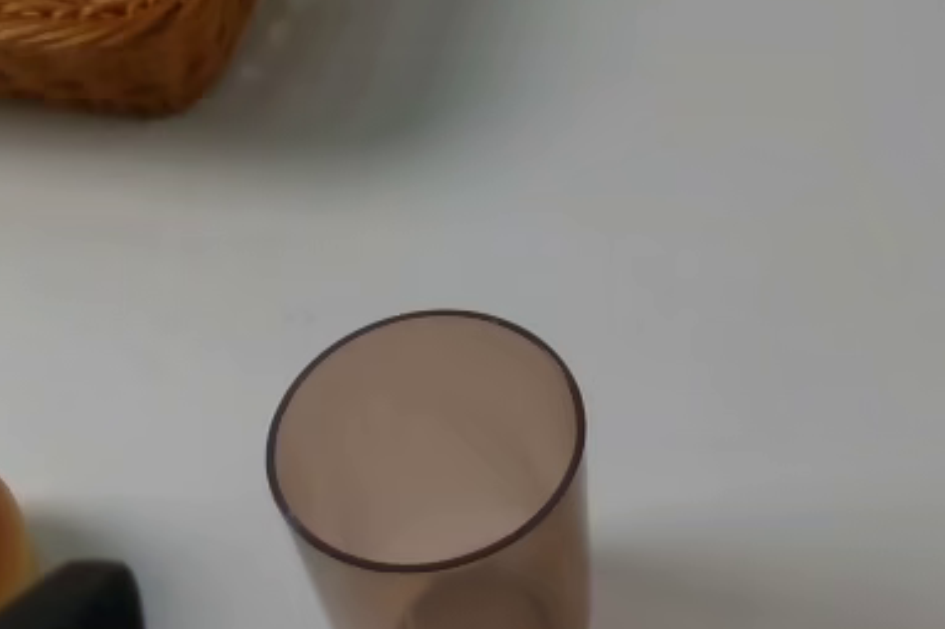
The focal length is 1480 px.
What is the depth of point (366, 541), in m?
0.38
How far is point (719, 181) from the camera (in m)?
0.51
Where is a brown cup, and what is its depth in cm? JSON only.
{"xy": [425, 440], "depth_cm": 37.7}
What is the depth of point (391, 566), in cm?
30.3
